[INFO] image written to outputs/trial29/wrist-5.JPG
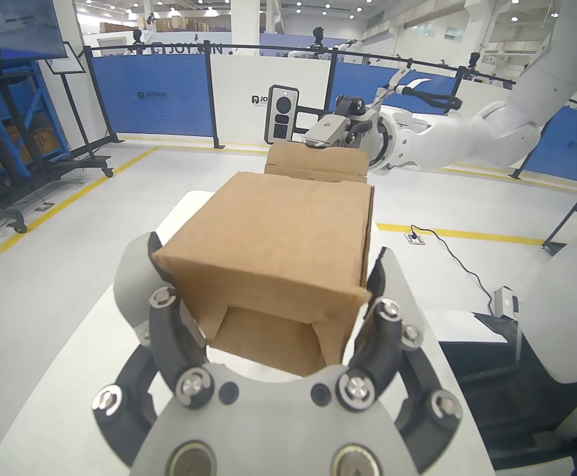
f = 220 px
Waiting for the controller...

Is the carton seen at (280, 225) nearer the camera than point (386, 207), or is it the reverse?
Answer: the carton seen at (280, 225)
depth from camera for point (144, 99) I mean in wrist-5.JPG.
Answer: 265.9 cm
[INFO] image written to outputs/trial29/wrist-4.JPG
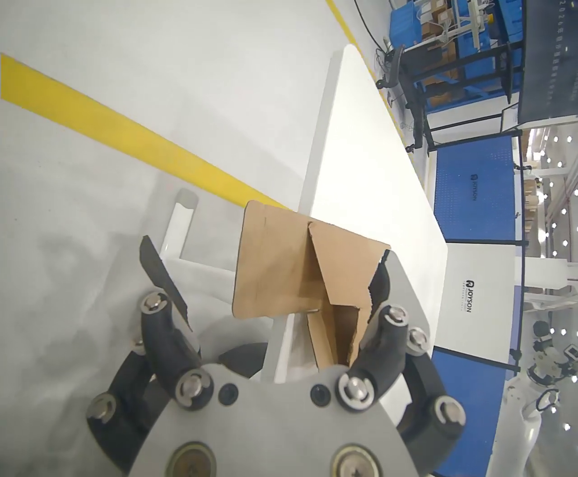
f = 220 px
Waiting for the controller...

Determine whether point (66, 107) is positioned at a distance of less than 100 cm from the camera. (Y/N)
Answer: Y
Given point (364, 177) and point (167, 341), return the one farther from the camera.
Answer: point (364, 177)
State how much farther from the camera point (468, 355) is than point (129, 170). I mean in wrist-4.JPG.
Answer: 184.1 cm
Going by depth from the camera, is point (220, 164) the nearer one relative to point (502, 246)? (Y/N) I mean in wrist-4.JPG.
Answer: Y
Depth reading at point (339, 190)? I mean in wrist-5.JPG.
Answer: 12.3 cm
